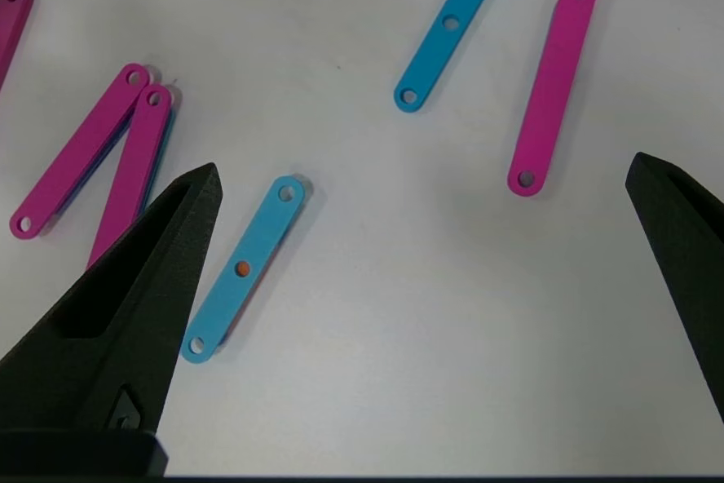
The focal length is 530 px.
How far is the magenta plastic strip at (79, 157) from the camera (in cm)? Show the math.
True size ≈ 12.9 cm
Edges: (19, 238), (145, 69)
Apparent size = √((145 − 19)² + (238 − 69)²) = 211 px
Distance = focal length × true size / apparent size = 530 × 12.9 / 211 = 32.4 cm
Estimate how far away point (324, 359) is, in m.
0.303
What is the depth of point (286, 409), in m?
0.302
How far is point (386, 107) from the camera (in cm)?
31.9
